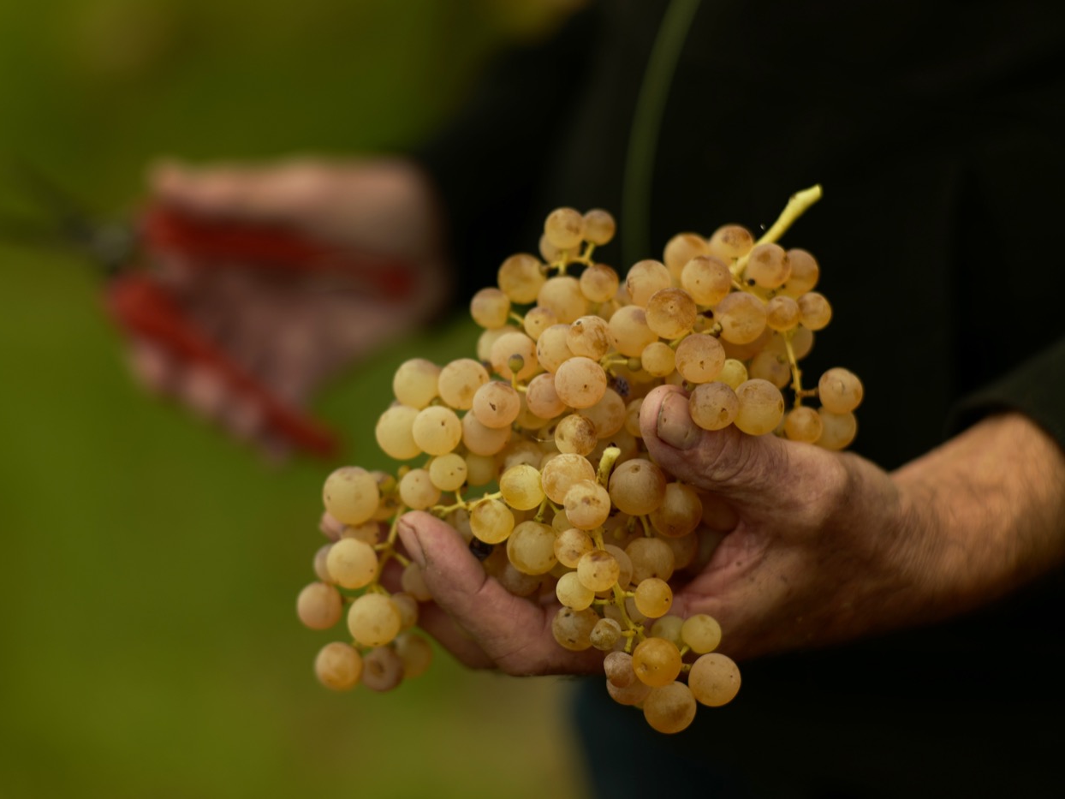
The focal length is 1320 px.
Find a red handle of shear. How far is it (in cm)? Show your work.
Pixel: (270, 250)
Endpoints: (141, 223), (412, 281)
Span in pixels = √((412 − 141)² + (281 − 223)²) = 277 px
Real span ≈ 12.5 cm
Distance = focal length × real span ÷ span in pixels = 1320 × 12.5 ÷ 277 = 59.6 cm
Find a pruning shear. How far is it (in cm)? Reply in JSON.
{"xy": [199, 250], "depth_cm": 58.9}
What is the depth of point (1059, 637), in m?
0.383
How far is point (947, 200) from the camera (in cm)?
37.7
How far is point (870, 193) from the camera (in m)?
0.393
